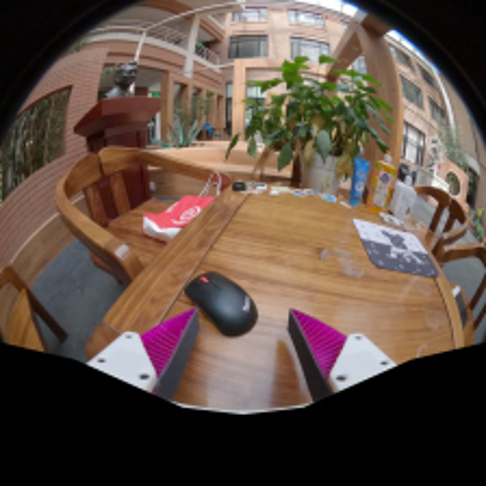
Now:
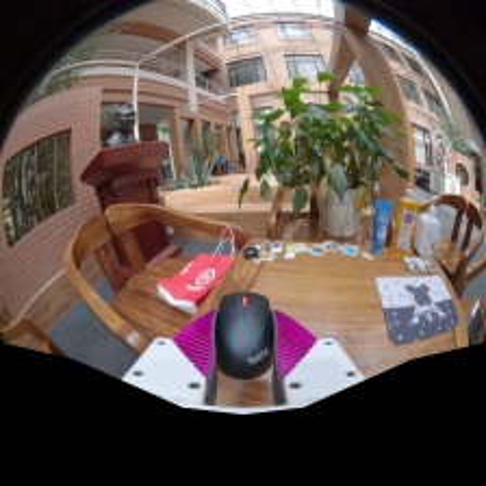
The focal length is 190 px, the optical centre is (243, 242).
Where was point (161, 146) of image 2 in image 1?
[155, 102]
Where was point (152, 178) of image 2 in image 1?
[142, 132]
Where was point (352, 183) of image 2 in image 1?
[335, 151]
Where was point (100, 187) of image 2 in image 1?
[92, 137]
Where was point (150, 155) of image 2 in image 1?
[144, 109]
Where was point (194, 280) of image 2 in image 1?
[179, 216]
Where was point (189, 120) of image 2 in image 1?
[182, 85]
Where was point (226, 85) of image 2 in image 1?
[225, 56]
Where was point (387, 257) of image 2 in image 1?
[363, 209]
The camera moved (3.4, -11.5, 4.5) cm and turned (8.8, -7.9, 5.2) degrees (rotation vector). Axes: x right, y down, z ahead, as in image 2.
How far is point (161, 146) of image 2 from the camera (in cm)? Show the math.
Same point in image 1: (155, 102)
Lens distortion: too large to triangulate
Depth by eye ≈ 133.1 cm
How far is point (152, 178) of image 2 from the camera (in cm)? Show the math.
Same point in image 1: (142, 132)
Lens distortion: too large to triangulate
Depth by eye ≈ 144.0 cm
